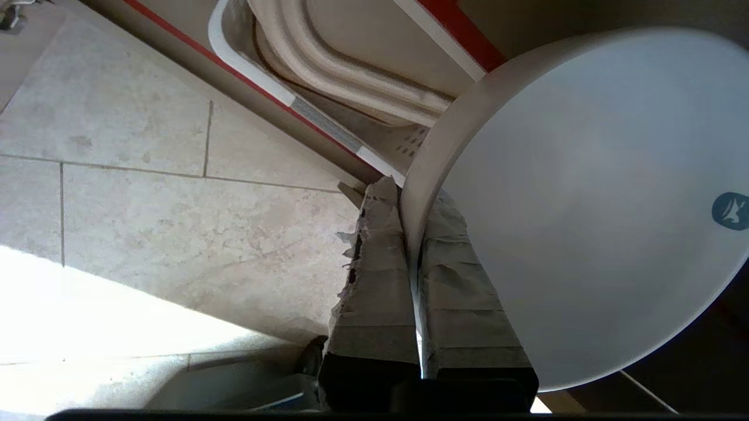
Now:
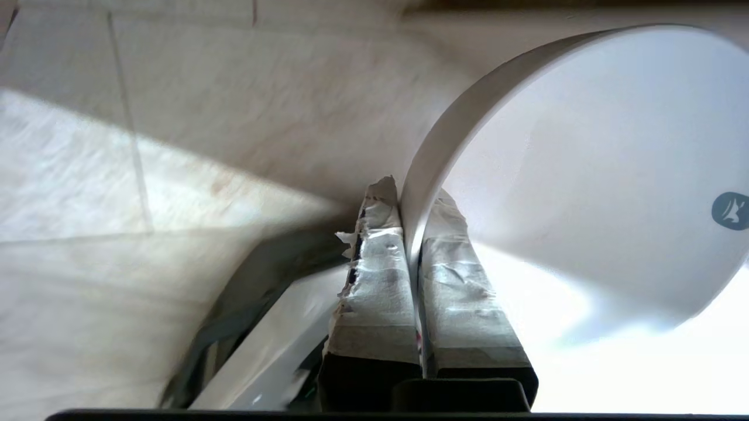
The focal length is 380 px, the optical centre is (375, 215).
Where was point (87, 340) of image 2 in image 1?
out of view
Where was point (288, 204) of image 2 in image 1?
[217, 333]
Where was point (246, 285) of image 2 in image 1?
out of view
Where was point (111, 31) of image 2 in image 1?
[60, 177]
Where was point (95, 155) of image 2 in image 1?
[18, 284]
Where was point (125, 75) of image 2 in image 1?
[67, 214]
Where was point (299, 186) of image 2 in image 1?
[231, 316]
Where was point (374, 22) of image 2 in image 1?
[317, 180]
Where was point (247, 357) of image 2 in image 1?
out of view
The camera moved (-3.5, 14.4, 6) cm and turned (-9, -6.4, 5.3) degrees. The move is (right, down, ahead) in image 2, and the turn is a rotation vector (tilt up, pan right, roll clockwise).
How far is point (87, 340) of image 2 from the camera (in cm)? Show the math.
Match in image 1: out of view, so can't triangulate
Estimated depth ≈ 67.4 cm
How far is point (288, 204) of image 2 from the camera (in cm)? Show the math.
Match in image 1: (217, 333)
Lens distortion: small
Without the rotation = (217, 333) rotated by (9, 6.4, -5.3) degrees = (277, 278)
Parallax in y = 278 − 204 = 74 px
Pixels from centre = 278 − 215 = 63 px
Depth = (focal length × move down − pixels from centre × move ahead) / parallax = (380 × 14.4 − 63 × 6) / 74 = (5472 − 378) / 74 = 5094 / 74 = 68.8 cm
